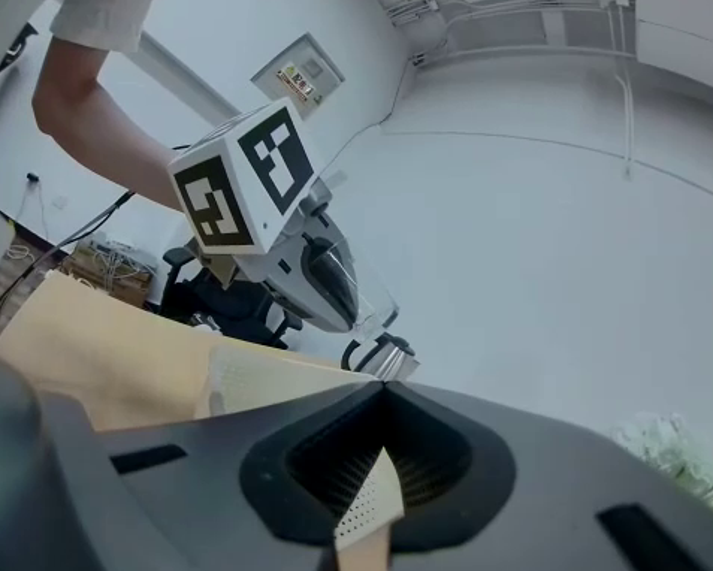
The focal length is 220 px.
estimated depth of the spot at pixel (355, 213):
53.2 in.
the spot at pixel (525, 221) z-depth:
27.7 in.
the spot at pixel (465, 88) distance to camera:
44.9 in.
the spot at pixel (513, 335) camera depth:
24.7 in.
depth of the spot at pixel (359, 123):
59.6 in.
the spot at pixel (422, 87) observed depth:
56.9 in.
